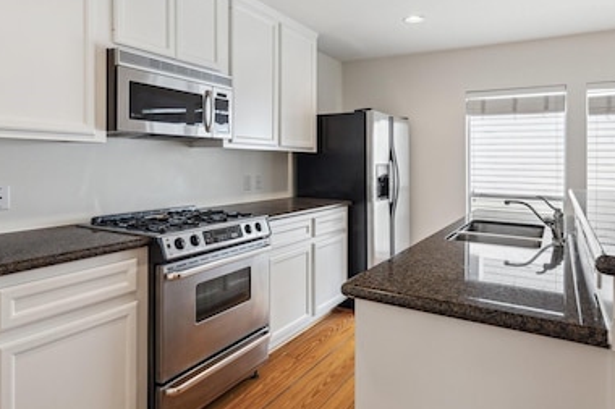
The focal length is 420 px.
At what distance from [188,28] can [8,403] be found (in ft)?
6.30

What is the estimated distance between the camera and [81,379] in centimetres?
178

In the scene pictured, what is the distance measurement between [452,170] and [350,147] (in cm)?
118

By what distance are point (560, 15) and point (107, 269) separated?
135 inches

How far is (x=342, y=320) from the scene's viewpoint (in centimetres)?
346

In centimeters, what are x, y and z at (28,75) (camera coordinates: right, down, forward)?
(-114, -55, 179)

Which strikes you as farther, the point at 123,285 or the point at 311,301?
the point at 311,301

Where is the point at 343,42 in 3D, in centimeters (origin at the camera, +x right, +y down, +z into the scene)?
(36, -154, 380)

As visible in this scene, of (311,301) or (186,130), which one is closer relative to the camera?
(186,130)

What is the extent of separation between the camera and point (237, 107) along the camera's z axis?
2.80 m

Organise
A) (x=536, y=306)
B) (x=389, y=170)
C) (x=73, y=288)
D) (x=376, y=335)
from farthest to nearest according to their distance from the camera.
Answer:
(x=389, y=170) → (x=73, y=288) → (x=376, y=335) → (x=536, y=306)

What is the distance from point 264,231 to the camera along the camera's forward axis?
253 centimetres

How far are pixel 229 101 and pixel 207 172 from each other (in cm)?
66

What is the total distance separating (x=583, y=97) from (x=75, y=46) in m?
3.75

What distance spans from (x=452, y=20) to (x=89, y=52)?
256 centimetres

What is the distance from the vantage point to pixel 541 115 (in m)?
3.58

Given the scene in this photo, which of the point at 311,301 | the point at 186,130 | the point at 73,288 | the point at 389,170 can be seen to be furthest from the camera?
the point at 389,170

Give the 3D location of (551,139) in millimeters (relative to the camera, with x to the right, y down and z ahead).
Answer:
(2226, -595, 3567)

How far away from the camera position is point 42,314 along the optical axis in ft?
5.35

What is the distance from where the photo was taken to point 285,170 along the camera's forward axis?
3.88 m

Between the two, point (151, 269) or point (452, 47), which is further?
point (452, 47)

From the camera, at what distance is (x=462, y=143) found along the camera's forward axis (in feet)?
13.0

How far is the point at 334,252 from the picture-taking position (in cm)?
343
